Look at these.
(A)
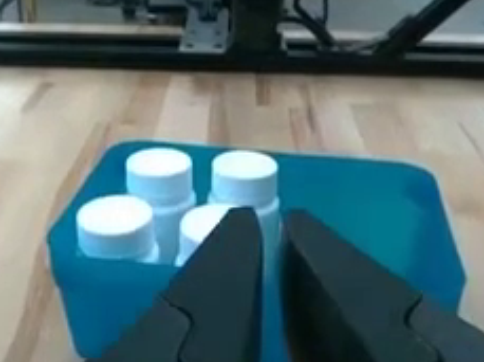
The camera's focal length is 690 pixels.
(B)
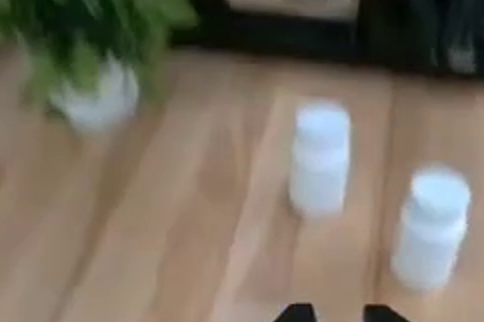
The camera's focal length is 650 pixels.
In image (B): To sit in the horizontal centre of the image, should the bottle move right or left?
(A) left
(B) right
A
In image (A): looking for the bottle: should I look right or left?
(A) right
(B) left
B
